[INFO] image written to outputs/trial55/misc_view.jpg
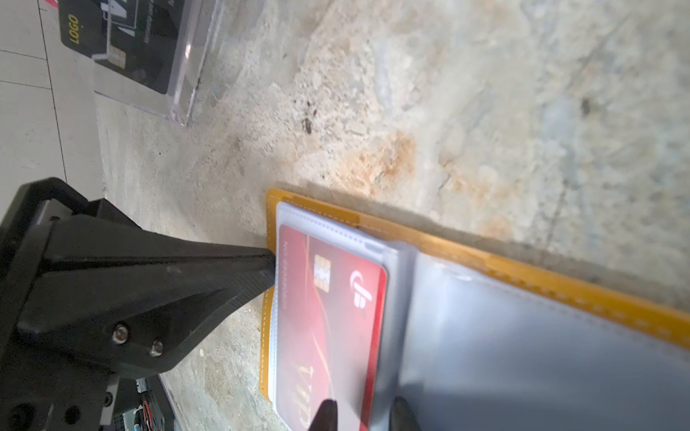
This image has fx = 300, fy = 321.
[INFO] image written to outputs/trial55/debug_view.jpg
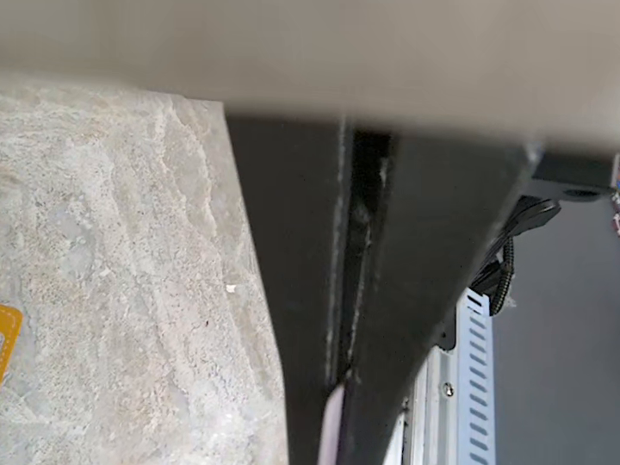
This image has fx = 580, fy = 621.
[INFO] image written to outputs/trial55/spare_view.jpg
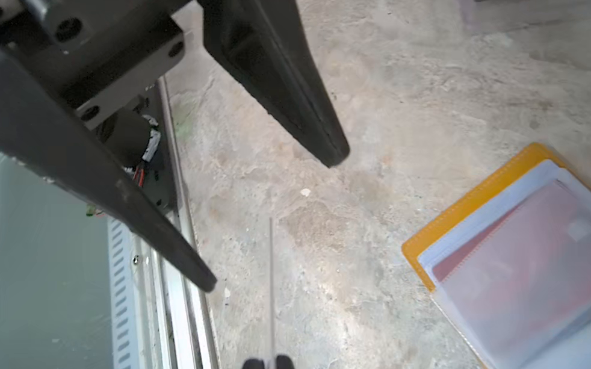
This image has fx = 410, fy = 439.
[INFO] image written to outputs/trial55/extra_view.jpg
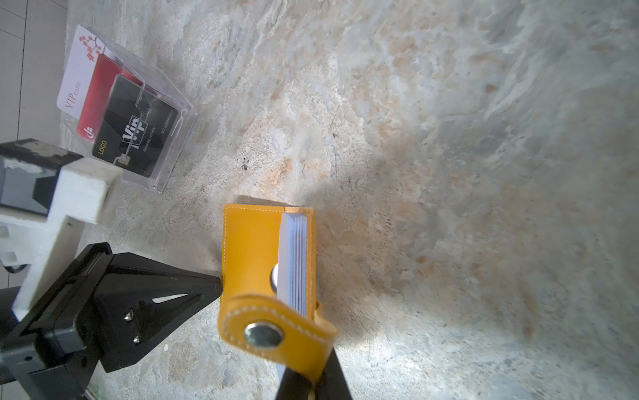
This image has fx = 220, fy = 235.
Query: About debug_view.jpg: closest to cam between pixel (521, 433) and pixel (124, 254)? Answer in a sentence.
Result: I'd say pixel (124, 254).
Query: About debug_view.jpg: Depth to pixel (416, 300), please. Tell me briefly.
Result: Maybe 0.090 m.
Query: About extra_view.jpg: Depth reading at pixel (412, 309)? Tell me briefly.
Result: Estimated at 0.136 m.
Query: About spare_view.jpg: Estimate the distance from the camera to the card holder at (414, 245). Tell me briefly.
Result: 0.283 m.
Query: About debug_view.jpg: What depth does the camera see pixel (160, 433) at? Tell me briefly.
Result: About 0.312 m from the camera.
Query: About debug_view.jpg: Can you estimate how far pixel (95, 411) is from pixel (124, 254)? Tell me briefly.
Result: Roughly 0.086 m.
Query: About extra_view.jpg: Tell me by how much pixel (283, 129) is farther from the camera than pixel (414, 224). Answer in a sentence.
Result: Pixel (283, 129) is farther by 0.049 m.
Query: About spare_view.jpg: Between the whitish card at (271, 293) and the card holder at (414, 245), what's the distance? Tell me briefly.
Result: roughly 0.120 m
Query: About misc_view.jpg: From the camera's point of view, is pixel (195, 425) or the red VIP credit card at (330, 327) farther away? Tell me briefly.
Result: Pixel (195, 425), I'd say.
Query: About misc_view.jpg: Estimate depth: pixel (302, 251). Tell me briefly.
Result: Somewhere near 0.112 m.
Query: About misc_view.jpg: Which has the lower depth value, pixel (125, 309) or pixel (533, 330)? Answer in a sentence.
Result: Pixel (533, 330) sits closer.
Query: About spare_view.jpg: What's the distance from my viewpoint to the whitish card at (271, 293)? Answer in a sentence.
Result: I'd estimate 0.335 m.
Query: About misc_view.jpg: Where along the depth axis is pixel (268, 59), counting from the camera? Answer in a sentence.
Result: Pixel (268, 59) sits about 0.137 m away.
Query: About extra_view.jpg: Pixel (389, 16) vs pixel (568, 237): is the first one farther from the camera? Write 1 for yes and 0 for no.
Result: 1
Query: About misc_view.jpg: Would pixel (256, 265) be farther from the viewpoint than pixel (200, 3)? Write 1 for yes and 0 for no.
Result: 0
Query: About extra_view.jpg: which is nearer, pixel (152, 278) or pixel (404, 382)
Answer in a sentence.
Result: That's pixel (404, 382).
